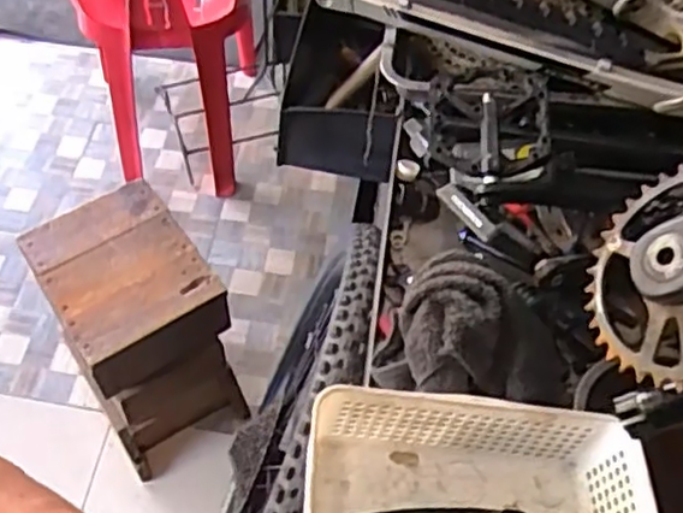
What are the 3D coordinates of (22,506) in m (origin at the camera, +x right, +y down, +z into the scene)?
(-0.150, 0.118, 0.355)

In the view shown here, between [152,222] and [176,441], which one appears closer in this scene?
[152,222]

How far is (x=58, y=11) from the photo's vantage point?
217.1cm

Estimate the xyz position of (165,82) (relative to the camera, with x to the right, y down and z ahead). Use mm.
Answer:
(-481, -474, 2064)

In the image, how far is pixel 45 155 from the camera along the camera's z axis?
190.0cm

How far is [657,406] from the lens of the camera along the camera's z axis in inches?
18.98

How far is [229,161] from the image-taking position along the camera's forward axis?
187.0cm

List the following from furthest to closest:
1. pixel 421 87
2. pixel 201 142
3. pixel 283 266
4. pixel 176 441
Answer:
pixel 201 142 > pixel 283 266 > pixel 176 441 > pixel 421 87

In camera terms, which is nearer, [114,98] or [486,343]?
[486,343]

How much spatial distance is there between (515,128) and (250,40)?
1332 millimetres

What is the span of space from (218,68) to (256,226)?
383 millimetres

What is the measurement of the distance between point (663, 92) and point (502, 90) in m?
0.144

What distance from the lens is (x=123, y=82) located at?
162.1cm

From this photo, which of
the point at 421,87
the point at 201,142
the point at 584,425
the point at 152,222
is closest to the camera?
the point at 584,425

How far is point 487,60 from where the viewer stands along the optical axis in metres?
0.805

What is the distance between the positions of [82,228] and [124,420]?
13.87 inches

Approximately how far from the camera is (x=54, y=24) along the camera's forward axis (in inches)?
84.43

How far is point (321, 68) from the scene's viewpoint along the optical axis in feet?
3.982

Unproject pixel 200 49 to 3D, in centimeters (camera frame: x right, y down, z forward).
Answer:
(-31.5, -45.8, 168.9)

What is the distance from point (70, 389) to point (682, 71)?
1.273 metres

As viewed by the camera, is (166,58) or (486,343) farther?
(166,58)

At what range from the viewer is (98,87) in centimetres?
203.2

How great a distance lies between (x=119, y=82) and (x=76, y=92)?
0.490 meters
